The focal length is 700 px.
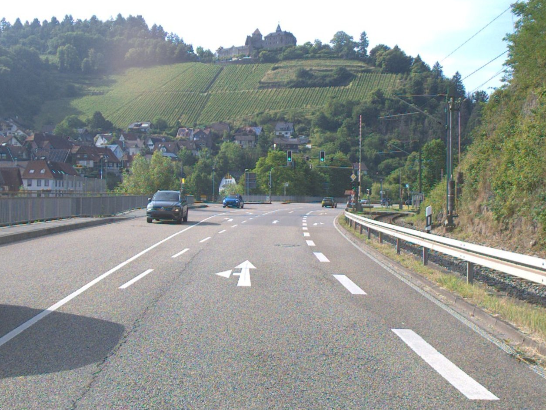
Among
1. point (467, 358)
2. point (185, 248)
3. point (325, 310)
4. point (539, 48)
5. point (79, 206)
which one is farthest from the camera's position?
point (79, 206)

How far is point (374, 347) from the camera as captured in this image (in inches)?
293

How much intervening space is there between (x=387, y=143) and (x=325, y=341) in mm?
64402

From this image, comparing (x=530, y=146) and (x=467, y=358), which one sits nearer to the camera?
(x=467, y=358)

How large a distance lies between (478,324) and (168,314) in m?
4.02

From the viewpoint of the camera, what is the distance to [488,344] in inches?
302

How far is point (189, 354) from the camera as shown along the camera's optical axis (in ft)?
22.7

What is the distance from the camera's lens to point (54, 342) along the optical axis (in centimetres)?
725

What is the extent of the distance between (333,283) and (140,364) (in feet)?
22.7

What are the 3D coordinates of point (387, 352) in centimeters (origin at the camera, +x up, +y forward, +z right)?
(-145, 728, 118)

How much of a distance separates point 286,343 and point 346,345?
65 cm

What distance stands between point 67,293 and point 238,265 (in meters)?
5.60

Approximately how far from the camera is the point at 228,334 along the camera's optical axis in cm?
798

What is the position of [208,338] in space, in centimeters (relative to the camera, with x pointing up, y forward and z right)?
(-141, 781, -72)

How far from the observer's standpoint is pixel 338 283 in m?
13.1

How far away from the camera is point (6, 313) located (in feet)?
29.5

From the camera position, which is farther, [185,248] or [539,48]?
[539,48]

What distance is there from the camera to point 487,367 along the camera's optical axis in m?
6.73

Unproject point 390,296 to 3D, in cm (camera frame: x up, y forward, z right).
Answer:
(-141, 1139, 189)

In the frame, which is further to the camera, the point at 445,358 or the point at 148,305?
the point at 148,305

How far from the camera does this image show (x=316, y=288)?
40.2ft

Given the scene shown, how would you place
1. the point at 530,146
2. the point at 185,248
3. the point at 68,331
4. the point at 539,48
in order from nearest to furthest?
the point at 68,331
the point at 185,248
the point at 530,146
the point at 539,48

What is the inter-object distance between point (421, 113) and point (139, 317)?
109 ft
